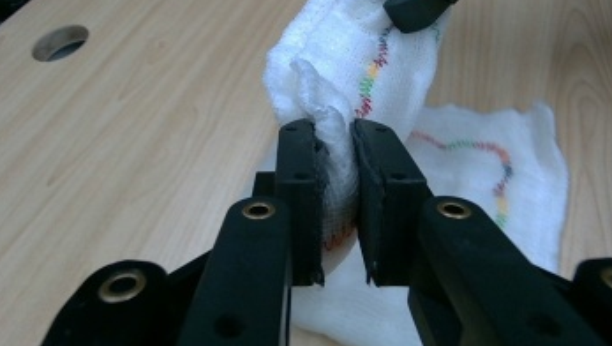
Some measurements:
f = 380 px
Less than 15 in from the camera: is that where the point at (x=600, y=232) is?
yep
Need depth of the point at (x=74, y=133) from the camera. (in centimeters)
about 26.2 cm
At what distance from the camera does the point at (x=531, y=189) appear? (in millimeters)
about 194 mm
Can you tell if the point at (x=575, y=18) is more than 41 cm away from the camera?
nope
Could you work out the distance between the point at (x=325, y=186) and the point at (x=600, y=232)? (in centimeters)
about 16.2 cm
